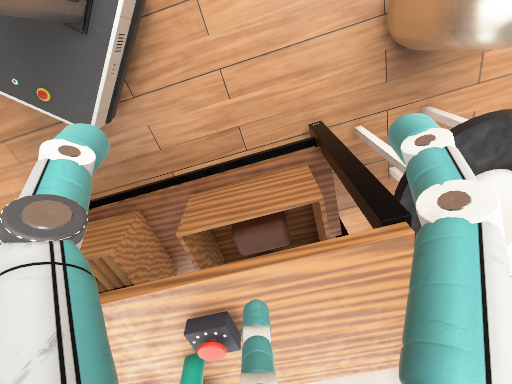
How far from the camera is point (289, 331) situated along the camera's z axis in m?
0.746

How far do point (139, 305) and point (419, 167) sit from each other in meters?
0.750

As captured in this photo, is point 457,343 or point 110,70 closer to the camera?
point 457,343

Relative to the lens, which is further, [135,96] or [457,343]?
[135,96]

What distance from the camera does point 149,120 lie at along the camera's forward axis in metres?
1.288

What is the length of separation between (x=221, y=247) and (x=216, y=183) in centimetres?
39.3

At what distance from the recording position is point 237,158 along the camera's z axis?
4.171 feet

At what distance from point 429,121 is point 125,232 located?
123.4 cm

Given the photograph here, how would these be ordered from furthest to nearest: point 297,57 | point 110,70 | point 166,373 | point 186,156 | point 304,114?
point 186,156
point 304,114
point 297,57
point 110,70
point 166,373

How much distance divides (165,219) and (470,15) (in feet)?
4.542

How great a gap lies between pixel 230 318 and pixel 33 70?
112.5cm

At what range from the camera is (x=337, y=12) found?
108.2 centimetres

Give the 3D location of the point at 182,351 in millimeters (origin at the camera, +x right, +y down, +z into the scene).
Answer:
(-228, 494, 783)

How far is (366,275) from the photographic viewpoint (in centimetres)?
63.3

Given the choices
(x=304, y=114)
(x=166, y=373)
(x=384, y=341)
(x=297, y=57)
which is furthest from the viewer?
(x=304, y=114)

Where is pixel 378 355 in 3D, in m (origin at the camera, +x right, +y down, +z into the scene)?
(0.403, 0.538, 0.831)

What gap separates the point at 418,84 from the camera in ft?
4.068

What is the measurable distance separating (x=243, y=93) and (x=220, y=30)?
276 mm

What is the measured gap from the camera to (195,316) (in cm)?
69.6

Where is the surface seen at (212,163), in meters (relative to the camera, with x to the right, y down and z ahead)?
(-0.244, -0.160, 1.419)

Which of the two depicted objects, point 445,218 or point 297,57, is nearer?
point 445,218

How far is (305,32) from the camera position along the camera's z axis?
1.116 m

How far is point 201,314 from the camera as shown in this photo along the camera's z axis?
0.692 meters
